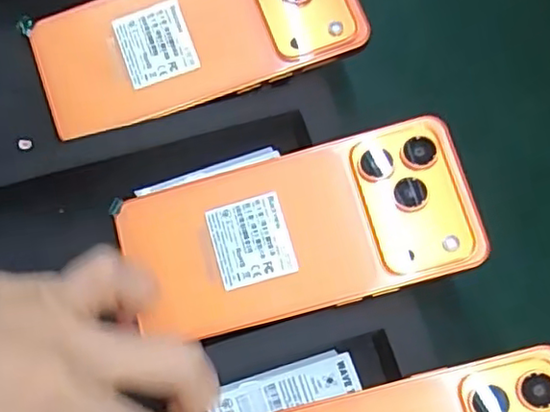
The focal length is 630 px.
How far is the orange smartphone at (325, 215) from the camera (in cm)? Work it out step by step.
Opposite edges: (122, 255), (460, 158)
Actual span parallel to the image plane ≈ 16.3 cm
Apparent span = sqrt((460 - 122)^2 + (255 - 158)^2) = 352 px
Distance = focal length * actual span / apparent span = 630 * 16.3 / 352 = 29.2 cm
